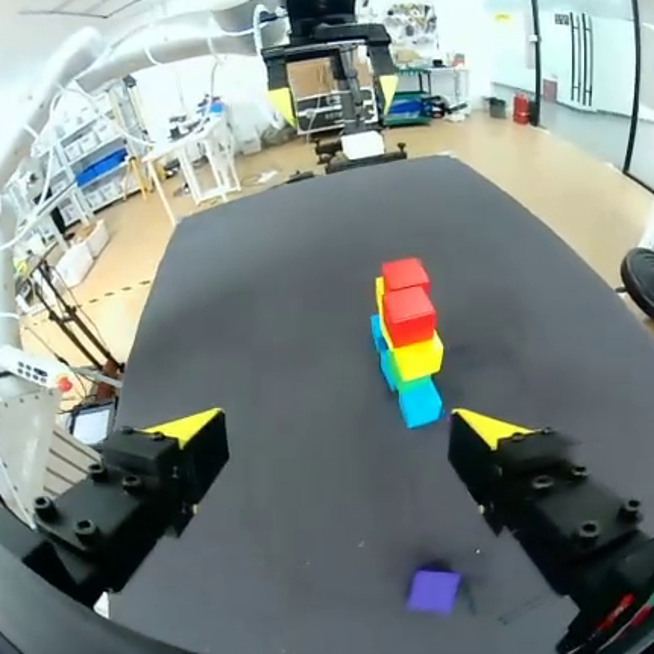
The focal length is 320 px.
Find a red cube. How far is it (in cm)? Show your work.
Location: (408, 311)
Edges: (404, 288), (414, 342)
Size in the image = sqrt((414 - 404)^2 + (342 - 288)^2) = 55 px
Actual size: about 3.8 cm
Depth = focal length * actual size / size in the image = 320 * 3.8 / 55 = 22.1 cm
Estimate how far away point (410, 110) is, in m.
3.531
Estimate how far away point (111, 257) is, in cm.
232.2
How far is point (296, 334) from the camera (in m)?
0.369
